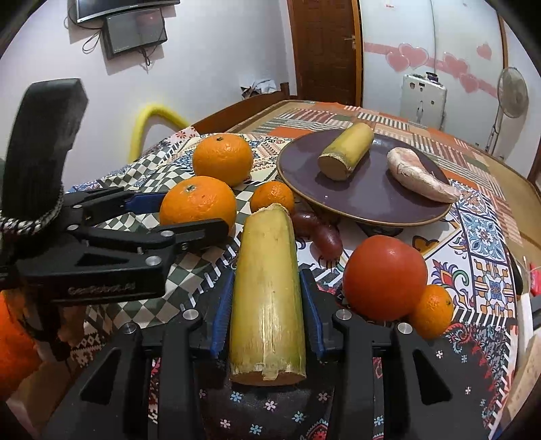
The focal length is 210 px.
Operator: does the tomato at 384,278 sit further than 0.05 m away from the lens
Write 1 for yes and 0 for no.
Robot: 1
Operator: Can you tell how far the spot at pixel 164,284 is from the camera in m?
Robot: 0.086 m
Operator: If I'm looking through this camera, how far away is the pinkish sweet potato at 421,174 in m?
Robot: 0.149 m
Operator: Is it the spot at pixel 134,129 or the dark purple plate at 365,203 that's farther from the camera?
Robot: the spot at pixel 134,129
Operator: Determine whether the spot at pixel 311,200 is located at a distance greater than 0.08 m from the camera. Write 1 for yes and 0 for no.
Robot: 1
